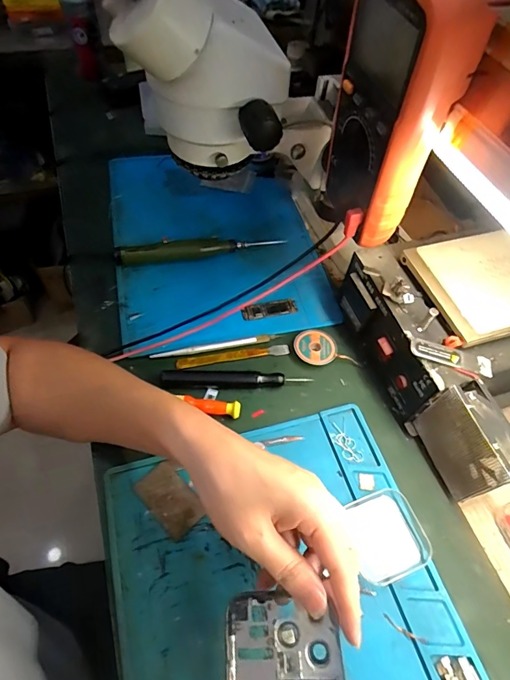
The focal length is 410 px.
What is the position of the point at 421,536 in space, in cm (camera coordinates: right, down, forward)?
(13.9, 16.3, 34.3)

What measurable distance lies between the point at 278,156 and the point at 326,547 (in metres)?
0.539

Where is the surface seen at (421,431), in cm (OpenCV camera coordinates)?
(15.9, 8.8, 39.5)

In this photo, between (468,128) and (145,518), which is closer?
(468,128)

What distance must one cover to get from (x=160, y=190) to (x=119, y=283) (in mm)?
179

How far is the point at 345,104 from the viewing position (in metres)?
0.306

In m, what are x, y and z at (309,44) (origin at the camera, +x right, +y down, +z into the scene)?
(0.096, -0.523, 0.729)

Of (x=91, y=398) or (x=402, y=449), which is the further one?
(x=402, y=449)

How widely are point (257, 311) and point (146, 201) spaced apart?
24.3 centimetres

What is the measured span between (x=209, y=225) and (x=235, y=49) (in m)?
0.252

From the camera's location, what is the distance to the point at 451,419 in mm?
345

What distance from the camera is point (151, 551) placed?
0.332m

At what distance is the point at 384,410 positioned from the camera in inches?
16.51

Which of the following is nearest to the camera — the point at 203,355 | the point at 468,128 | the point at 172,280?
the point at 468,128

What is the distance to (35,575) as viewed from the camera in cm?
53.2

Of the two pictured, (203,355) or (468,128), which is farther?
(203,355)

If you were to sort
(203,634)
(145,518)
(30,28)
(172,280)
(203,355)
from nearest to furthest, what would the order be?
(203,634) → (145,518) → (203,355) → (172,280) → (30,28)

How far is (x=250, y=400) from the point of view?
0.415 metres

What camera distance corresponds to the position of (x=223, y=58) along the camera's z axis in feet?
1.017

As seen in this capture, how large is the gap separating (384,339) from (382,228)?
0.364 ft

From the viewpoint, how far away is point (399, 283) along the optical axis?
0.372m

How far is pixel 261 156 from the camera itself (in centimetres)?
60.8

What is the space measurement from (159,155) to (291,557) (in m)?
0.589
